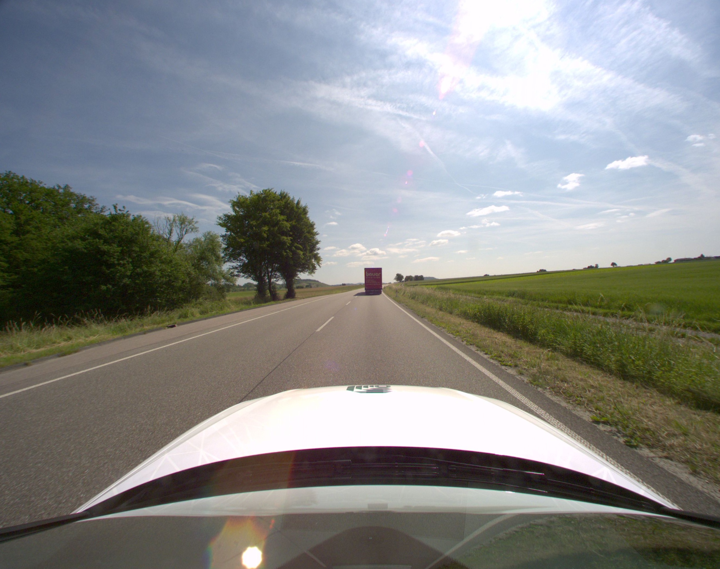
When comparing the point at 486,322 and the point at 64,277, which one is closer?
the point at 486,322

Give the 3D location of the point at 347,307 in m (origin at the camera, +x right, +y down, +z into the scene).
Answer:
(-1.25, 1.65, 18.73)

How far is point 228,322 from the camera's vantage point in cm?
1223

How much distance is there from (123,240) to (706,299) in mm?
39180

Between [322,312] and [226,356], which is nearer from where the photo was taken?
[226,356]

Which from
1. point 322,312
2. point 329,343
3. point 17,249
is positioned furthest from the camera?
point 17,249

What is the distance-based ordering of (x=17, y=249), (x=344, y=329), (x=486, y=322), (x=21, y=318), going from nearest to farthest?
1. (x=344, y=329)
2. (x=486, y=322)
3. (x=21, y=318)
4. (x=17, y=249)

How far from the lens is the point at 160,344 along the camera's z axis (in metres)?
7.74

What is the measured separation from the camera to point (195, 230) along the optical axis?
36465 mm

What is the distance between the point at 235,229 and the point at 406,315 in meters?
21.4

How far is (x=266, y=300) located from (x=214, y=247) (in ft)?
47.1

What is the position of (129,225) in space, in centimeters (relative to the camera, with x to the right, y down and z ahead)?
(-2091, -506, 2387)

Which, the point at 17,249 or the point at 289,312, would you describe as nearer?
the point at 289,312

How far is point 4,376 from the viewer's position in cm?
537

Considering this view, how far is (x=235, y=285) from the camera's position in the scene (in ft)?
141

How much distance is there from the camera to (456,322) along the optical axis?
1030cm

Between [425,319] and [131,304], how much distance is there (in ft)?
97.5

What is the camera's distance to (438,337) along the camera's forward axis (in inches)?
305

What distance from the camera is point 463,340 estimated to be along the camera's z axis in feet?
23.9

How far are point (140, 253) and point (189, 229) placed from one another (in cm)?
1035

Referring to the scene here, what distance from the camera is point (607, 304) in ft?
45.8

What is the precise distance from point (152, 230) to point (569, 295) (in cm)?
3939

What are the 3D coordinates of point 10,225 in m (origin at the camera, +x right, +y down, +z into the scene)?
(-39.80, -6.37, 30.28)
